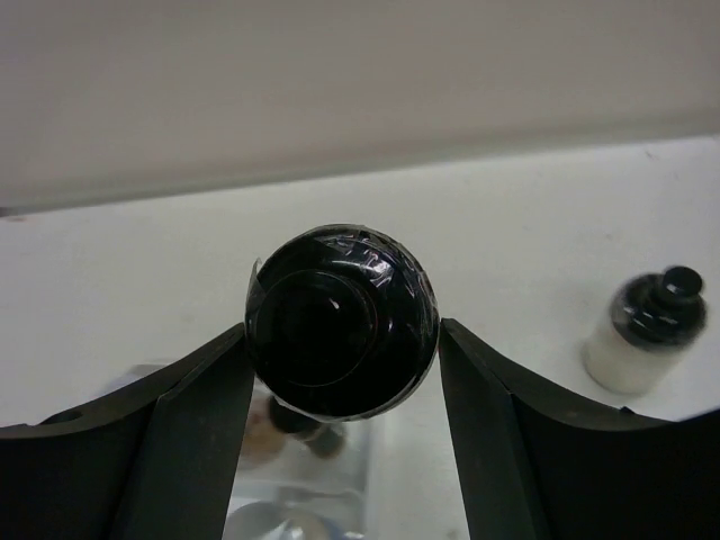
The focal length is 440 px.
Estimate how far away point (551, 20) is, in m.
0.458
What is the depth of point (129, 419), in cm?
7.2
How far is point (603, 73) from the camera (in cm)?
50.6
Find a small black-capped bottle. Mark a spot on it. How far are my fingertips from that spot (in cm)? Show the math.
Where the fingertips would meet: at (347, 331), depth ≈ 14.9 cm
Small black-capped bottle: at (658, 312), depth ≈ 29.8 cm
Forward = object depth - fingertip depth = 29.8 - 14.9 = 14.9 cm
Right of the fingertips ≈ 20.7 cm
Down from the fingertips ≈ 0.7 cm
Total distance = √(forward² + right² + down²) = √(14.9² + 20.7² + 0.7²) = 25.5 cm
